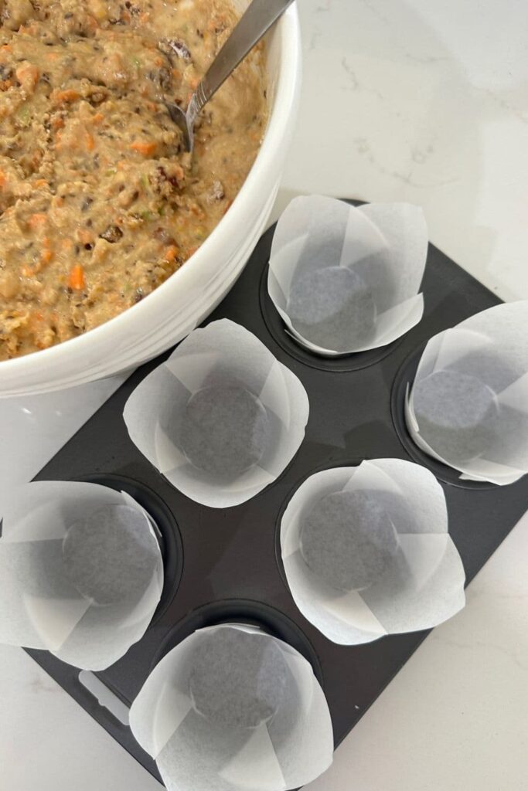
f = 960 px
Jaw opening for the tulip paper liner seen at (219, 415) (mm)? Looks like 82mm.
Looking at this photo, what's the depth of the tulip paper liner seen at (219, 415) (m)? Roughly 0.473m from the viewpoint.
